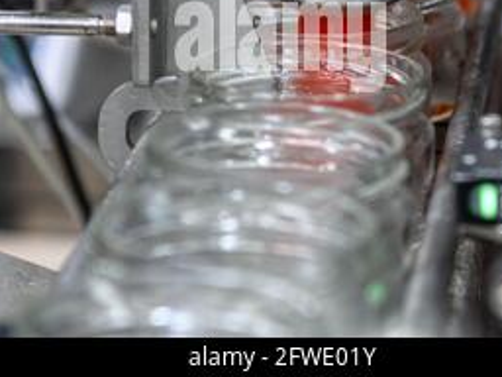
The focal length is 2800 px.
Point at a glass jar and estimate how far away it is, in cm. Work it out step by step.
Position in the image: (255, 246)
Edges: (95, 222), (401, 269)
Apparent size = sqrt((401 - 95)^2 + (269 - 222)^2) = 310 px
True size: about 9.0 cm
Distance from the camera = focal length * true size / apparent size = 2800 * 9.0 / 310 = 81.3 cm
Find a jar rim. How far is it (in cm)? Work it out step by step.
Position in the image: (277, 122)
Edges: (151, 130), (404, 146)
Apparent size = sqrt((404 - 151)^2 + (146 - 130)^2) = 254 px
True size: about 8.0 cm
Distance from the camera = focal length * true size / apparent size = 2800 * 8.0 / 254 = 88.2 cm
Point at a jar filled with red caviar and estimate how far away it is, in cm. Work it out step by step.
Position in the image: (332, 89)
Edges: (193, 73), (424, 112)
Apparent size = sqrt((424 - 193)^2 + (112 - 73)^2) = 234 px
True size: about 7.9 cm
Distance from the camera = focal length * true size / apparent size = 2800 * 7.9 / 234 = 94.5 cm
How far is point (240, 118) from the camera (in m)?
0.89
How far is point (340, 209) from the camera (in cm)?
82.2
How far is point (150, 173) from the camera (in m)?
0.85
